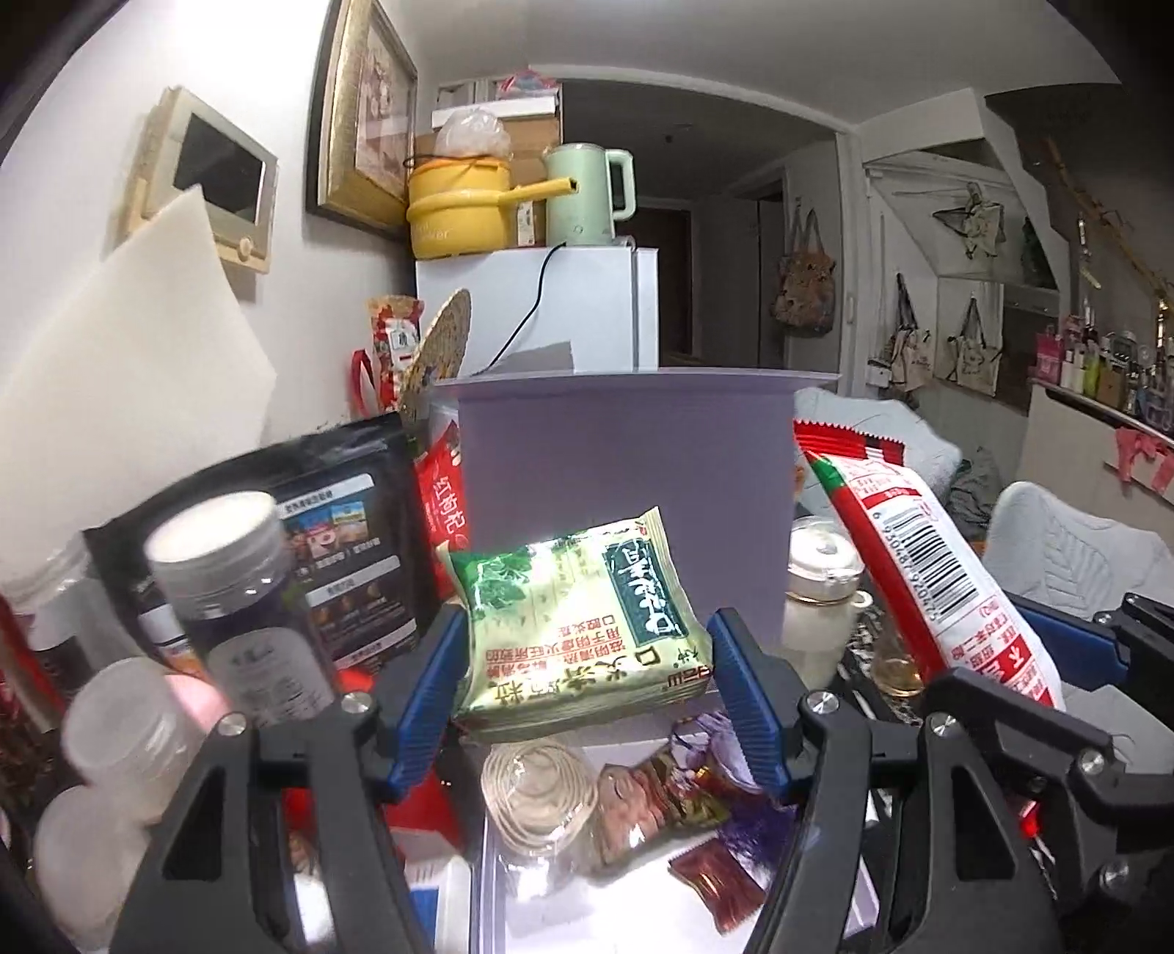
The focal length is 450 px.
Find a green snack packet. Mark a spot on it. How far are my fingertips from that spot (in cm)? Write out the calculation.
Where the fingertips would meet: at (583, 612), depth: about 13.1 cm
Green snack packet: at (580, 624), depth: about 11.2 cm
Ahead = object depth - fingertip depth = 11.2 - 13.1 = -1.9 cm
Right of the fingertips: about -0.1 cm
Down from the fingertips: about -0.2 cm
Straight-line distance = sqrt(ahead^2 + right^2 + down^2) = sqrt((-1.9)^2 + (-0.1)^2 + (-0.2)^2) = 1.9 cm
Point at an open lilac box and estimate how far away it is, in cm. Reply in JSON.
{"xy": [624, 500], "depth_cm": 28.4}
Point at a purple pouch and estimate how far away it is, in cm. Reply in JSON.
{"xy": [749, 815], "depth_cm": 23.6}
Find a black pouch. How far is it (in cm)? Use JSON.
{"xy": [345, 544], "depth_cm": 24.6}
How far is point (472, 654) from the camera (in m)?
0.108
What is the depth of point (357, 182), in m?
0.515
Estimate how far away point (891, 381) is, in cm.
163.0
